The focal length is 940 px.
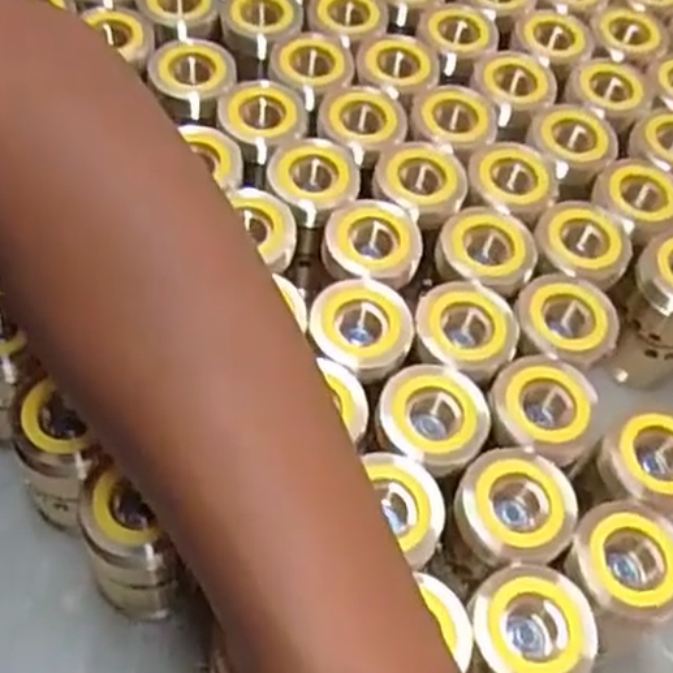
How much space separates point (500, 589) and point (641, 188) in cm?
19.9

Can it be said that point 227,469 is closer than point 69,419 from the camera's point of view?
Yes

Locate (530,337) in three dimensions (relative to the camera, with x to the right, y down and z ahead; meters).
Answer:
(0.077, 0.000, 0.373)

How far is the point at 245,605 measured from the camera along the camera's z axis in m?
0.230

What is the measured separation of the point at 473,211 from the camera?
1.307 ft

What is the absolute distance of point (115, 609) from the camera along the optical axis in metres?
0.363

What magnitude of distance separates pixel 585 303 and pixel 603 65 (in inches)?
6.07

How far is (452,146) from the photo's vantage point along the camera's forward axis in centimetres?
41.6

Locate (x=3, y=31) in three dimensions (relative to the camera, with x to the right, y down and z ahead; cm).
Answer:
(-9.5, -8.7, 25.8)

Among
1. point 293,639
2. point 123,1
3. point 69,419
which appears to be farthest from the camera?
point 123,1

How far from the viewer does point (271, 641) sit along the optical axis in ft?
0.734

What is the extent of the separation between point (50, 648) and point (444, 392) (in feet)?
0.568

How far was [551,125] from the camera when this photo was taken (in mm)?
435

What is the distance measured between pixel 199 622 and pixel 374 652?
15.9cm

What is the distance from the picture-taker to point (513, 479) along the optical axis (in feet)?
1.115

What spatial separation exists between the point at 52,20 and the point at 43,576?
0.210 m

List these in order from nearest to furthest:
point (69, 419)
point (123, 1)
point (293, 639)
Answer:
point (293, 639), point (69, 419), point (123, 1)

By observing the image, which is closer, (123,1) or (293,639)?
(293,639)

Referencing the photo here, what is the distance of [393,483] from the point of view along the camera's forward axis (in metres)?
0.334

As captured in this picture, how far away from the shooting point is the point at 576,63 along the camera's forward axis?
0.461 m

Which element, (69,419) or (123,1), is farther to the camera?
(123,1)

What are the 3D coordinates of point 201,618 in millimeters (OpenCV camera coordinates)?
(-51, 105, 362)

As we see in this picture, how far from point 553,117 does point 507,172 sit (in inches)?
1.80
